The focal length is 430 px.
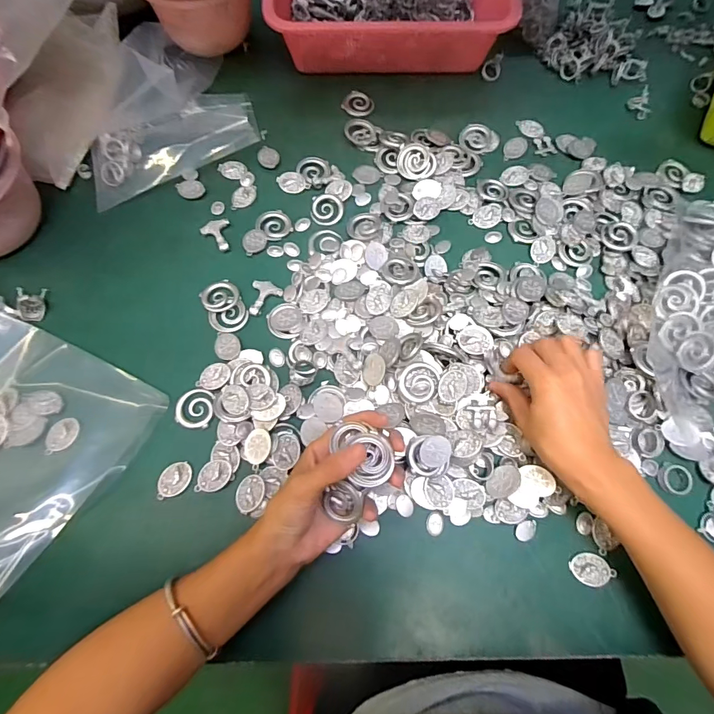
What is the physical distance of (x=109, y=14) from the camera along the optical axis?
0.513m

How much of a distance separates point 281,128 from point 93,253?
26.9cm

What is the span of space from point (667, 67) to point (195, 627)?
836 millimetres

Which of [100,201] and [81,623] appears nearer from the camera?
[81,623]

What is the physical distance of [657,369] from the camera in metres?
0.419

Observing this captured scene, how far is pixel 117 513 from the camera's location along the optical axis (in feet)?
1.210

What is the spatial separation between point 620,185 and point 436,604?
1.640 feet

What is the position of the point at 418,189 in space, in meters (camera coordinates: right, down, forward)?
(0.070, -0.191, 0.489)

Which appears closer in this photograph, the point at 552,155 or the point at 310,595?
the point at 310,595

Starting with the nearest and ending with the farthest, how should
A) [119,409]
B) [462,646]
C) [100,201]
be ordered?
[462,646]
[119,409]
[100,201]

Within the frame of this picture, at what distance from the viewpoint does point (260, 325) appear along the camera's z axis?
0.440 m

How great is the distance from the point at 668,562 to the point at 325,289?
1.195ft

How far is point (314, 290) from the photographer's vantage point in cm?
45.1

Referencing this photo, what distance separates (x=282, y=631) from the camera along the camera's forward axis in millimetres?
338

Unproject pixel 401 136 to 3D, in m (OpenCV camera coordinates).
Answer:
(0.054, -0.266, 0.520)

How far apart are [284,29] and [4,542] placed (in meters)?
0.591

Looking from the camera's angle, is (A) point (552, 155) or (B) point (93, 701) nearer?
(B) point (93, 701)

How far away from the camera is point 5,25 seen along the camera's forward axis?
43.6 centimetres

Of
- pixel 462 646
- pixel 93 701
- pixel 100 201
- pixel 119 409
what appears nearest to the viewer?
pixel 93 701

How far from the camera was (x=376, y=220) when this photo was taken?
482mm

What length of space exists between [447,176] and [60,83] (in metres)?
0.470

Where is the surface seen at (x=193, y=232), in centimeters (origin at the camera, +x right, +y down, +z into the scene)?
(-18.3, -13.9, 48.0)

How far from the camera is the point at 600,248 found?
0.475m
